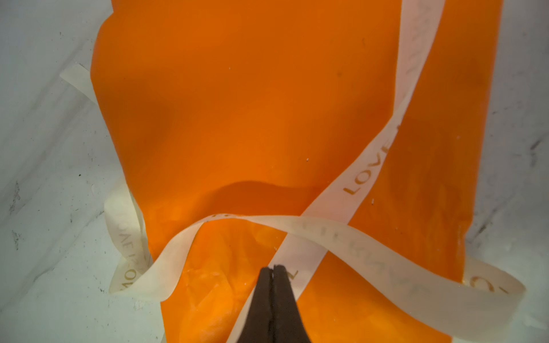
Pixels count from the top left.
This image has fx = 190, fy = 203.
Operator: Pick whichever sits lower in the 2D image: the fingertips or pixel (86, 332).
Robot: Pixel (86, 332).
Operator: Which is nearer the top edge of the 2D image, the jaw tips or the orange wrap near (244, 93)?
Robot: The orange wrap near (244, 93).
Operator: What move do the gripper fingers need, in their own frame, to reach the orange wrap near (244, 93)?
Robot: Left 1.5 centimeters, up 7.1 centimeters, forward 7.0 centimeters.
